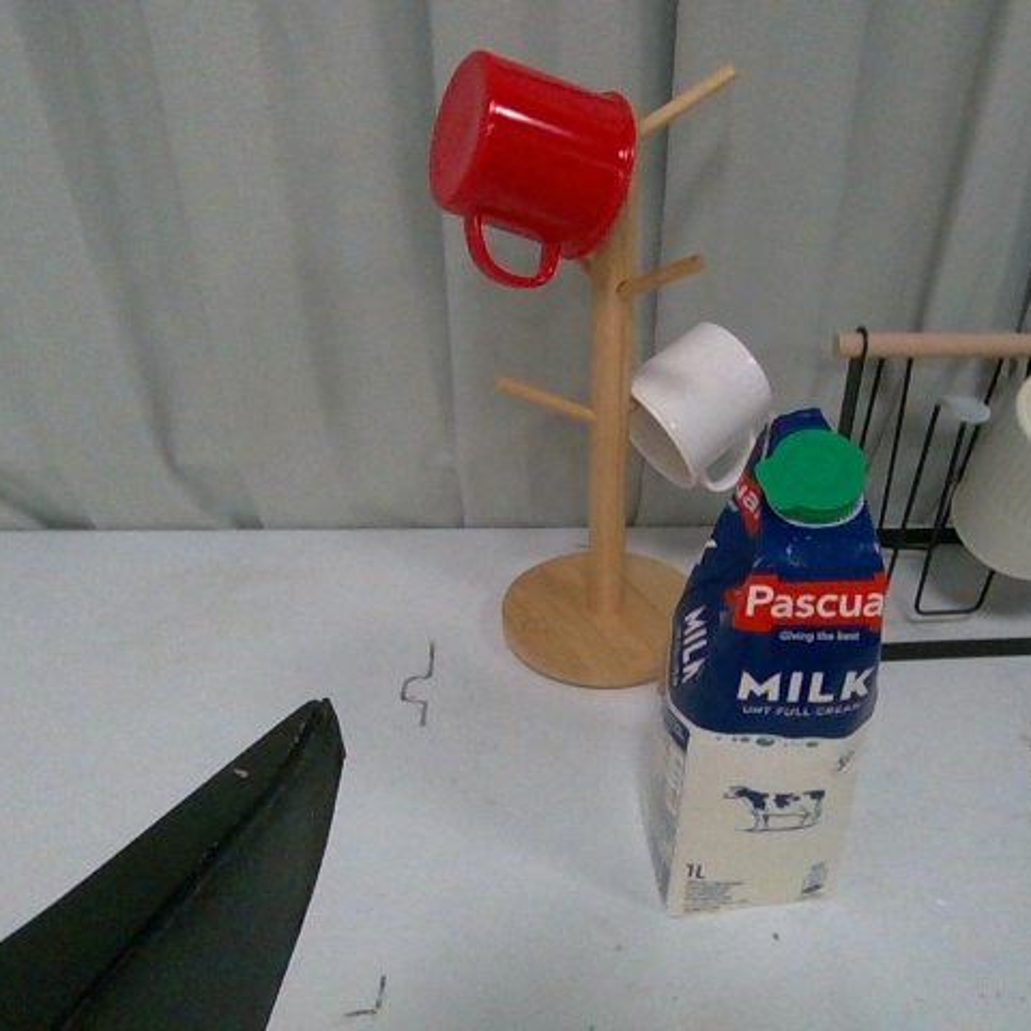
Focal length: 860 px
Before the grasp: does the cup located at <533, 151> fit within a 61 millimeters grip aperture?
no
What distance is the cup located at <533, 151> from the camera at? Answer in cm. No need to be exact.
34 centimeters, roughly.
